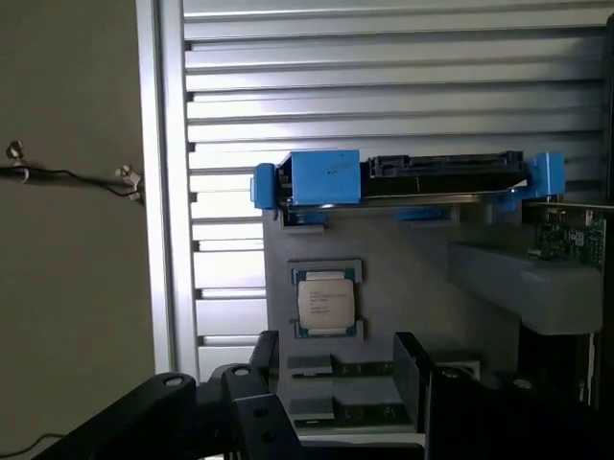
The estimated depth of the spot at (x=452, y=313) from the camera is 29.3 centimetres.
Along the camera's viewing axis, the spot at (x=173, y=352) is 30.7 centimetres out.
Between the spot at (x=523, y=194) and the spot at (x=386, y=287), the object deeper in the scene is the spot at (x=386, y=287).
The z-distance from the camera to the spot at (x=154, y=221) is 29.8 centimetres.
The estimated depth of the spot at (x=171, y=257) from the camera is 30.4 centimetres.
